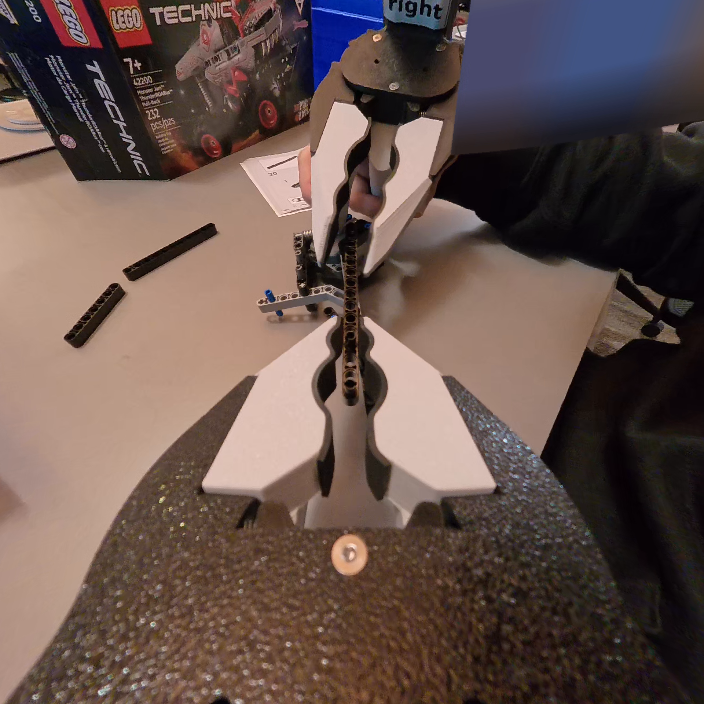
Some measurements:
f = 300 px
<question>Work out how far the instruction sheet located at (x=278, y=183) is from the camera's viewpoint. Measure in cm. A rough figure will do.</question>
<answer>34 cm from the camera.</answer>
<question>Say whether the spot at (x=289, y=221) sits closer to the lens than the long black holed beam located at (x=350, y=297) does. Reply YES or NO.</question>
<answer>NO</answer>
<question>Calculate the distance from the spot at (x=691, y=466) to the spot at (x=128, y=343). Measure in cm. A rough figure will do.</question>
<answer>About 34 cm, straight-line.</answer>
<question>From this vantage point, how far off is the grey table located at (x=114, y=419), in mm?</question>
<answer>That's 171 mm.</answer>
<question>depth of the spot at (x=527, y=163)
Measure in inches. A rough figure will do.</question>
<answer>Somewhere near 10 in.</answer>
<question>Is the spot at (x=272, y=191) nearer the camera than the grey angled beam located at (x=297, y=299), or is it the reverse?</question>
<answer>The closer one is the grey angled beam located at (x=297, y=299).</answer>
